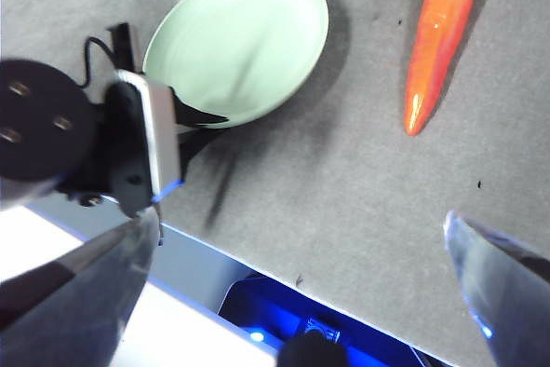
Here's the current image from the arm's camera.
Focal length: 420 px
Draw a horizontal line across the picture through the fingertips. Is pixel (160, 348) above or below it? below
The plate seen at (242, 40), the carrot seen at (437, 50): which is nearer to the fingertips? the carrot
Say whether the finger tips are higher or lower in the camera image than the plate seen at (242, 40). lower
